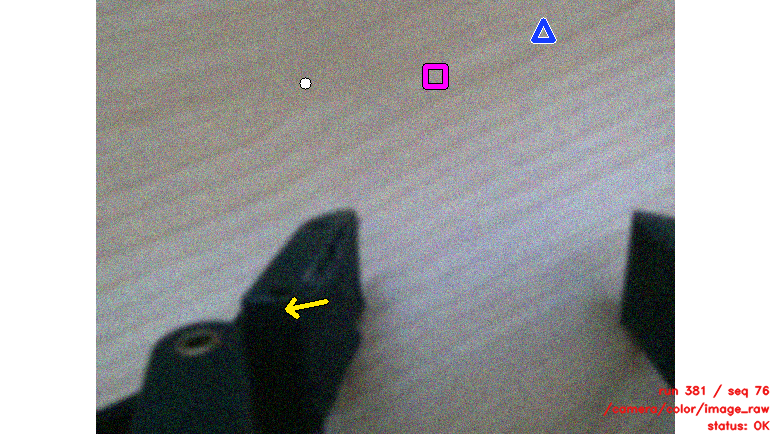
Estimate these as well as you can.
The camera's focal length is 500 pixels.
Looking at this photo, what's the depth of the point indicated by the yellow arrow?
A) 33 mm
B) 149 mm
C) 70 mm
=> C)
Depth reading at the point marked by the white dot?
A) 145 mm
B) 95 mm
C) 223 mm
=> A)
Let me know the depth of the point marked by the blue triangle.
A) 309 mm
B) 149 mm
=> B)
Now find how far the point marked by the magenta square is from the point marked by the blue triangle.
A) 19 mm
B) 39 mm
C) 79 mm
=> B)
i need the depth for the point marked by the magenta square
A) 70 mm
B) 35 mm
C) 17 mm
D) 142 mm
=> D)
